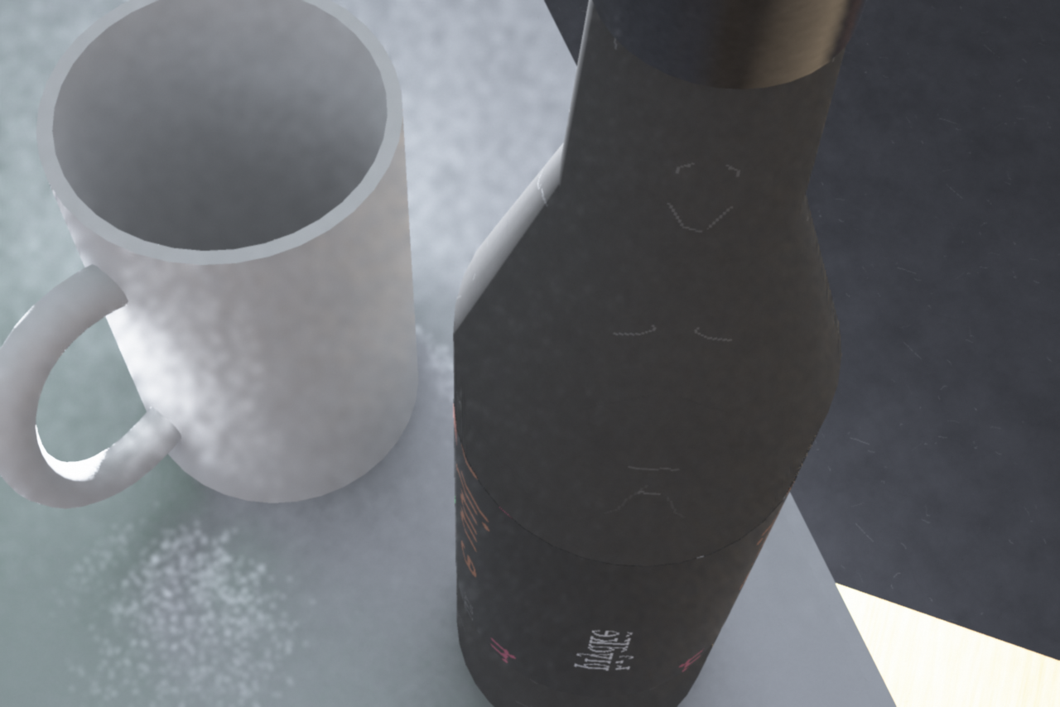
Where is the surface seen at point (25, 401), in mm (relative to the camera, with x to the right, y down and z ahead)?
(-95, 9, 273)

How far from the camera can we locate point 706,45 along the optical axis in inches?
5.68

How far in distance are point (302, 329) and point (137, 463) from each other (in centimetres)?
6.6

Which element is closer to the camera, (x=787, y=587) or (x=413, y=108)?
(x=787, y=587)

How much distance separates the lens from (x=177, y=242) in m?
0.35

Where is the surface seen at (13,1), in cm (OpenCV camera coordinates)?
(-15.3, -10.4, 42.9)

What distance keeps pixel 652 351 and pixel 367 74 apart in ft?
0.42

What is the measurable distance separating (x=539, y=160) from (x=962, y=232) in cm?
150.6

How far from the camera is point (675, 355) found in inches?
7.44

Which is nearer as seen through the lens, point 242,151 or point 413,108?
point 242,151

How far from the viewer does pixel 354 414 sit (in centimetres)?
33.0

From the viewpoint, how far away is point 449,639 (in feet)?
1.11

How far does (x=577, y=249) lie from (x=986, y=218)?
1740mm

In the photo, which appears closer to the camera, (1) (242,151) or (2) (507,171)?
(1) (242,151)

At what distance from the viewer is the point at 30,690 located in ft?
1.08

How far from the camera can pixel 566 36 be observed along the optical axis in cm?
193.9

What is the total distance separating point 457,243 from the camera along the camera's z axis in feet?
1.29
